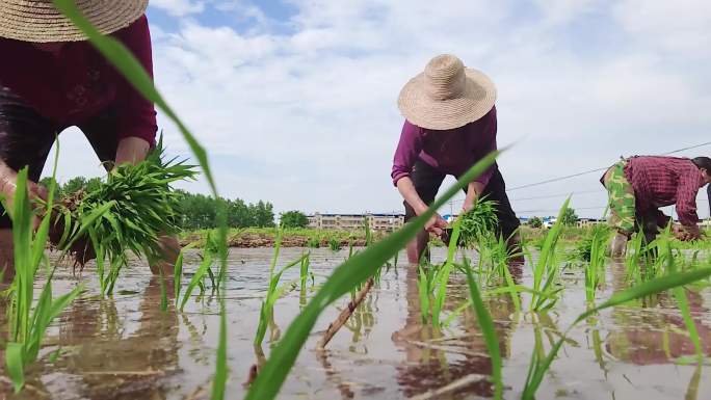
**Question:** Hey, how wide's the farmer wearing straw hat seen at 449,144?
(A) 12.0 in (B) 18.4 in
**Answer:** B

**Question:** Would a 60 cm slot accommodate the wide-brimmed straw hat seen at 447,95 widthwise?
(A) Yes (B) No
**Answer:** A

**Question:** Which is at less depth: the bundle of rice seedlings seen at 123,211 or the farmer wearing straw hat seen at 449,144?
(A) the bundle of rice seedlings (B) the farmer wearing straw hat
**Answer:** A

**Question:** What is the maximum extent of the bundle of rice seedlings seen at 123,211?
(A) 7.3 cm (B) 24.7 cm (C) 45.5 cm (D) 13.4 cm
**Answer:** C

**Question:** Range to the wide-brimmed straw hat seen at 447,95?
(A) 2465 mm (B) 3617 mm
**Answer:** B

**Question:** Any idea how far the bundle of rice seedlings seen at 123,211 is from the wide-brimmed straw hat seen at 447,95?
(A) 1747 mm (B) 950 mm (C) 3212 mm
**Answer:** A

